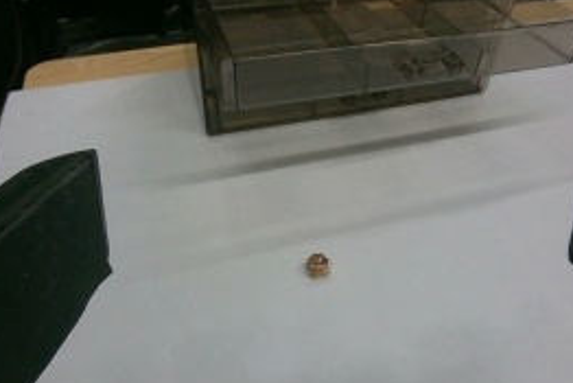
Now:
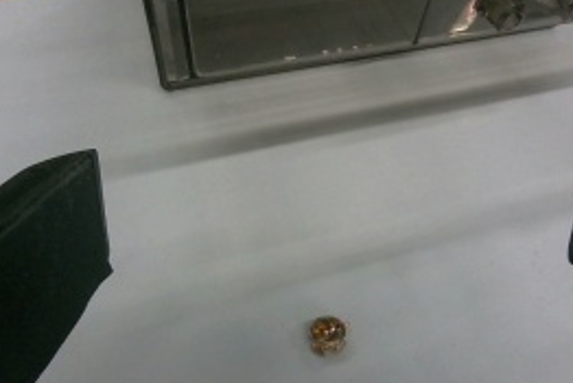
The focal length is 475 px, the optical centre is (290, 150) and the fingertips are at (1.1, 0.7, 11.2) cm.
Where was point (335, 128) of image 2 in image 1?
[325, 156]
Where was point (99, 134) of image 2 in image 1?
[164, 162]
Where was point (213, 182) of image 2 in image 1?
[242, 188]
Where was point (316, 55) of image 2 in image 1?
[310, 110]
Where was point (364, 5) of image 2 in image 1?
[339, 76]
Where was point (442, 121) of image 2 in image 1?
[398, 152]
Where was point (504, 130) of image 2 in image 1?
[441, 156]
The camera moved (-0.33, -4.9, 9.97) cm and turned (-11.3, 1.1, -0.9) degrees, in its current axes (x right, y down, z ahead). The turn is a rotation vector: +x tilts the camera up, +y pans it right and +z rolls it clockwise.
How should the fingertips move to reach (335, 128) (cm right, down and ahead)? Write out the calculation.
Same point in image 1: (325, 156)
Lens distortion: small
With the camera's turn undone = (325, 156) rotated by (11.3, -1.1, 0.9) degrees = (317, 62)
Shift in y = 62 - 128 = -66 px
Pixels from centre = 62 - 150 = -88 px
Depth = (focal length * move down - pixels from centre * move ahead) / shift = (475 * (-4.9) - (-88) * 9.97) / (-66) = (-2327.5 - (-877.36)) / (-66) = -1450.14 / (-66) = 22.0 cm
Right of the camera = (x - centre x) * depth / focal length = (335 - 290) * 22.0 / 475 = 2.1 cm
Down from the camera = (y - centre y) * depth / focal length = (128 - 150) * 22.0 / 475 = -1.0 cm
Offset = (right, down, depth) - fingertips = (2.1, -1.0, 22.0) - (1.1, 0.7, 11.2) = (1.0, -1.7, 10.8) cm
Between the fingers? no
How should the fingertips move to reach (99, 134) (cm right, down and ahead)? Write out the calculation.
Same point in image 1: (164, 162)
Lens distortion: small
With the camera's turn undone = (164, 162) rotated by (11.3, -1.1, 0.9) degrees = (153, 65)
Shift in y = 65 - 134 = -69 px
Pixels from centre = 65 - 150 = -85 px
Depth = (focal length * move down - pixels from centre * move ahead) / shift = (475 * (-4.9) - (-85) * 9.97) / (-69) = (-2327.5 - (-847.45)) / (-69) = -1480.05 / (-69) = 21.4 cm
Right of the camera = (x - centre x) * depth / focal length = (99 - 290) * 21.4 / 475 = -8.6 cm
Down from the camera = (y - centre y) * depth / focal length = (134 - 150) * 21.4 / 475 = -0.7 cm
Offset = (right, down, depth) - fingertips = (-8.6, -0.7, 21.4) - (1.1, 0.7, 11.2) = (-9.7, -1.4, 10.2) cm
Between the fingers? no
